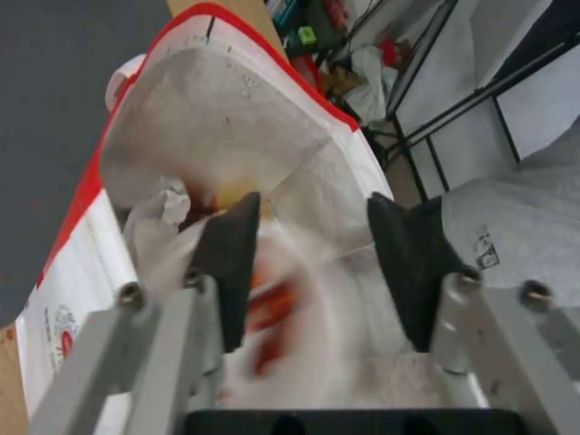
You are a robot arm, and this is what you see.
Estimate the distance that separates the spot at pixel 6,308 and the spot at pixel 397,78. Report lengths in inches. Roughly is fine.
=> 95 inches.
Is the spot at pixel 29,169 or the spot at pixel 397,78 the nearer one?
=> The spot at pixel 29,169.
I need the depth offset of the spot at pixel 440,130 relative to the spot at pixel 216,50, please. Report lengths in inches. Roughly is fine.
=> 93 inches.
Tell me the distance between the camera and the spot at pixel 529,242. Report lengths in inches. Roughly is fine.
=> 27 inches.
